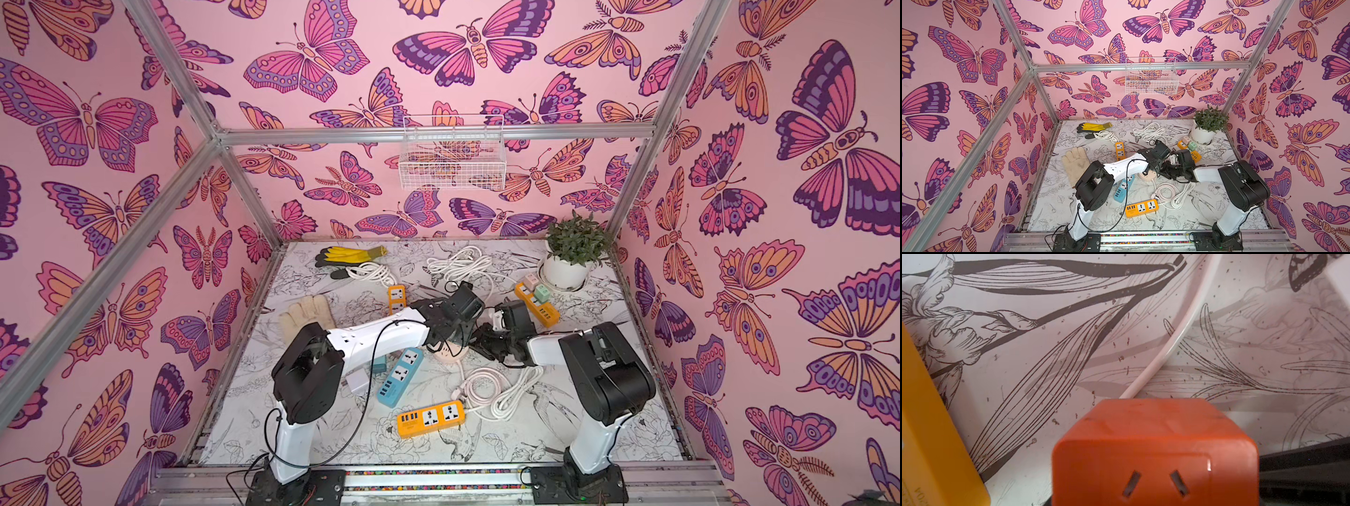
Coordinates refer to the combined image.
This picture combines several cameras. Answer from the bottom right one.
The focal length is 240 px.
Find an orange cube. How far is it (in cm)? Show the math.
Pixel: (1155, 485)
Edges: (1052, 488), (1258, 488)
Apparent span = 1258 - 1052 = 206 px
Physical span: about 5.7 cm
Depth = focal length * physical span / apparent span = 240 * 5.7 / 206 = 6.6 cm
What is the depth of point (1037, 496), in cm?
16.9
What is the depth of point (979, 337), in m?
0.184
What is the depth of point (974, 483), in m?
0.169
